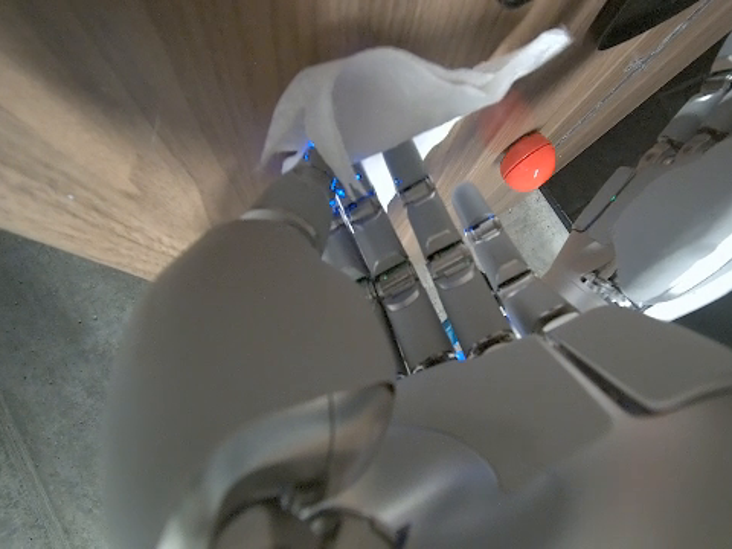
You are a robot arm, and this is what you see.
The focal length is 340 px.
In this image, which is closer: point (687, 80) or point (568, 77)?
point (568, 77)
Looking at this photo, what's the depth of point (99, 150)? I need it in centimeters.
9.9 cm
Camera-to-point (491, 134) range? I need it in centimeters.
27.5 cm
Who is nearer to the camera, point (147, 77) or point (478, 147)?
point (147, 77)
